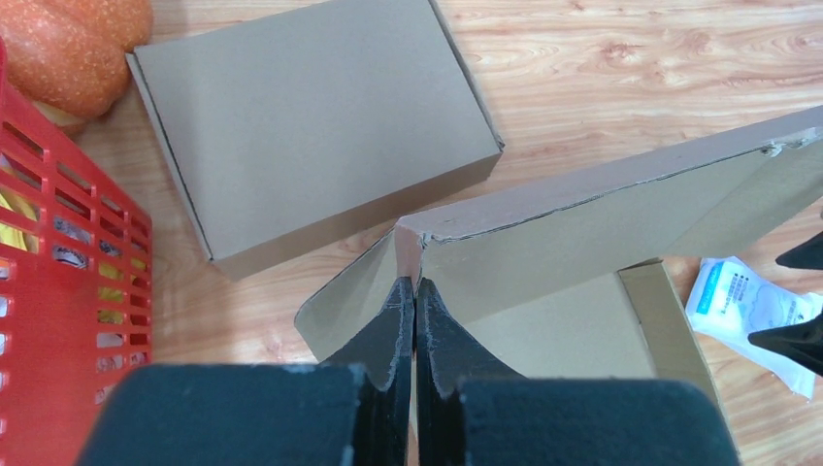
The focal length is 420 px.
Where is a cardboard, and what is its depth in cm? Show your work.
Position in the image: (318, 114)
Edges: (170, 170), (460, 57)
Apparent size = sqrt((460 - 170)**2 + (170 - 57)**2) = 311 px
Real size ~ 26.0 cm
Depth = focal length * real size / apparent size = 420 * 26.0 / 311 = 35.1 cm
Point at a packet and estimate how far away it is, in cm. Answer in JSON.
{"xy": [739, 305], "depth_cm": 40.8}
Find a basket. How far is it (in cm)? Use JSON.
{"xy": [76, 228], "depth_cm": 23.5}
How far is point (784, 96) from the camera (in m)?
0.520
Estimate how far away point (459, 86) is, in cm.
37.3
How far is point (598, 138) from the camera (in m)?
0.463
